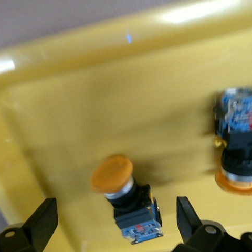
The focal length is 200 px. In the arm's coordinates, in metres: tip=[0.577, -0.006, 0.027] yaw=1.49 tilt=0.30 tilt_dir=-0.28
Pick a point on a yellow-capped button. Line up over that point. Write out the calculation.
Yellow-capped button: at (128, 201)
Going straight down, the gripper lands at: (116, 200)
Error right in the image ≈ 0.008 m
Error up in the image ≈ -0.004 m
Image right, in the arm's axes = (cos(yaw), sin(yaw)) = (cos(1.49), sin(1.49)) = (0.081, 0.997)
Image up, in the arm's axes = (-sin(yaw), cos(yaw)) = (-0.997, 0.081)
Move = error right × image right + error up × image up = 0.008 × (0.081, 0.997) + (-0.004) × (-0.997, 0.081) = (0.005, 0.008) m
Goal = tip + move = (0.577, -0.006) + (0.005, 0.008) = (0.582, 0.002) m
Length of the move = √(0.005² + 0.008²) = 0.009 m
Lined up before moving (within 0.02 m)? 0.009 < 0.02, so yes
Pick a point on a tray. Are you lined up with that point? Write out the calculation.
Tray: at (67, 58)
Going straight down, the gripper lands at: (116, 200)
Error right in the image ≈ -0.029 m
Error up in the image ≈ 0.108 m
Image right, in the arm's axes = (cos(yaw), sin(yaw)) = (cos(1.49), sin(1.49)) = (0.081, 0.997)
Image up, in the arm's axes = (-sin(yaw), cos(yaw)) = (-0.997, 0.081)
Move = error right × image right + error up × image up = -0.029 × (0.081, 0.997) + 0.108 × (-0.997, 0.081) = (-0.110, -0.020) m
Goal = tip + move = (0.577, -0.006) + (-0.110, -0.020) = (0.467, -0.026) m
Length of the move = √((-0.110)² + (-0.020)²) = 0.112 m
Lined up (within 0.02 m)? 0.112 ≥ 0.02, so no
